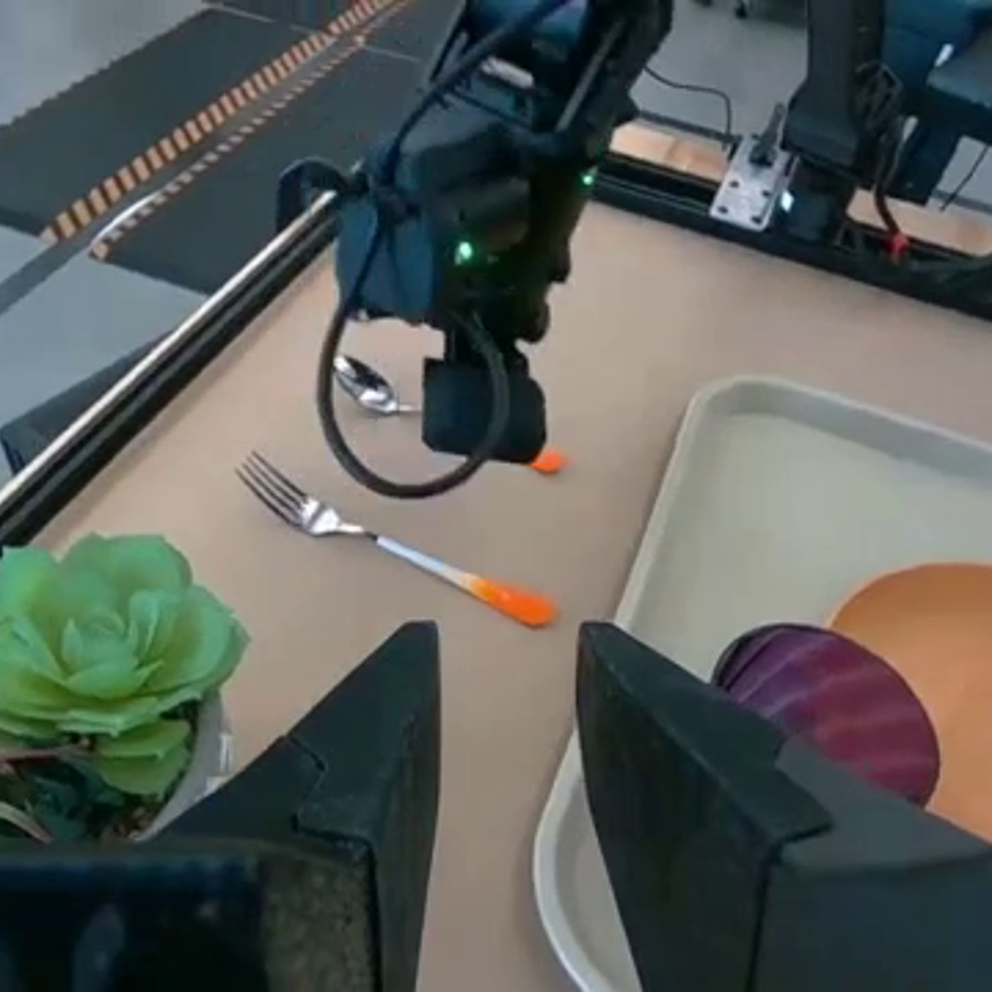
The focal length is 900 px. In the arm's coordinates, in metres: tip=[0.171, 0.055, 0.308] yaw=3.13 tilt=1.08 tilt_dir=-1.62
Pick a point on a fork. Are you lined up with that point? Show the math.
Fork: at (378, 541)
Going straight down, the gripper lands: below the image
Error right in the image ≈ -0.016 m
Error up in the image ≈ 0.283 m
Image right, in the arm's axes = (cos(yaw), sin(yaw)) = (cos(3.13), sin(3.13)) = (-1.000, 0.012)
Image up, in the arm's axes = (-sin(yaw), cos(yaw)) = (-0.012, -1.000)
Move = error right × image right + error up × image up = -0.016 × (-1.000, 0.012) + 0.283 × (-0.012, -1.000) = (0.013, -0.283) m
Target = tip + move = (0.171, 0.055) + (0.013, -0.283) = (0.184, -0.228) m
Distance to move = √(0.013² + (-0.283)²) = 0.283 m
Lined up (within 0.02 m)? 0.283 ≥ 0.02, so no
